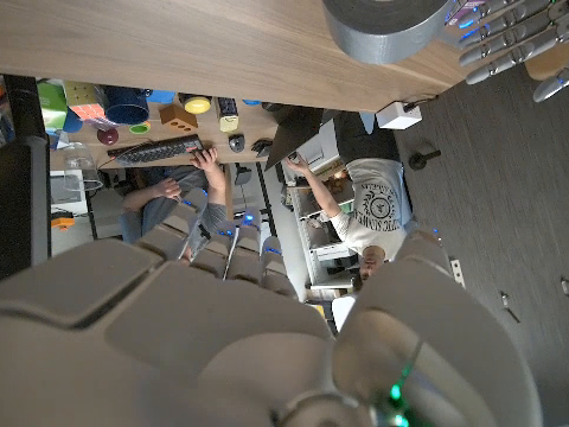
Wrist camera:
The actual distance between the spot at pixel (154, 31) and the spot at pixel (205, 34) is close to 5.7 centimeters.
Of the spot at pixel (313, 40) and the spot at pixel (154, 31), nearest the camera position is the spot at pixel (154, 31).
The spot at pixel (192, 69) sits 38.6 centimeters from the camera.
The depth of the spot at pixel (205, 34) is 33.6 centimeters.
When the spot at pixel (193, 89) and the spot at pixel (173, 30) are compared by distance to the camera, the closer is the spot at pixel (173, 30).
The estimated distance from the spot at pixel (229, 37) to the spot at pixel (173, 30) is 6.7 centimeters.
